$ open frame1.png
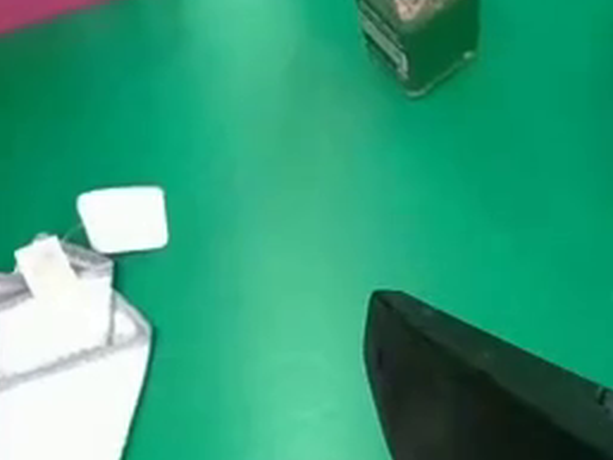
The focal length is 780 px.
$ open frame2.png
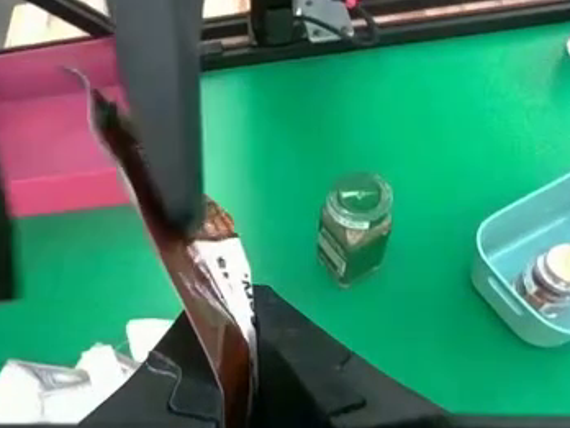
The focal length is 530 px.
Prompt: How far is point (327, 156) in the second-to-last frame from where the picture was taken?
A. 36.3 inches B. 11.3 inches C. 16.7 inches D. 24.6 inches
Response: C

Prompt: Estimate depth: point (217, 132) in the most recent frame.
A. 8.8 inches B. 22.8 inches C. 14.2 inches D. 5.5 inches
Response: B

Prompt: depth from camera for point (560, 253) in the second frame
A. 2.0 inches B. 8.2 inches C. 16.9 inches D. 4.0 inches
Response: C

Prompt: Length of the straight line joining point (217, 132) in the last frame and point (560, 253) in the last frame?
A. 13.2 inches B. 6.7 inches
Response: A

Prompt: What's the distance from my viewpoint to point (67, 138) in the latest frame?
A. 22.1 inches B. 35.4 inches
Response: A

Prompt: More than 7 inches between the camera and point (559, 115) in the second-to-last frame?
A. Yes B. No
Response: A

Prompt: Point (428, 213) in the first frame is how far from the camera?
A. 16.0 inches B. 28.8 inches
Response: A

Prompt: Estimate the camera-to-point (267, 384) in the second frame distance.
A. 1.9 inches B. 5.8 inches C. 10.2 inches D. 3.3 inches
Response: D

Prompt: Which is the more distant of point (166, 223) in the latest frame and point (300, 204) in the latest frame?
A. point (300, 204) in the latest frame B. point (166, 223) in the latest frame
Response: A

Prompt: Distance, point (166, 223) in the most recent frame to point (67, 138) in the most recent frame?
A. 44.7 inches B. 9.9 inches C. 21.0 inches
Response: C

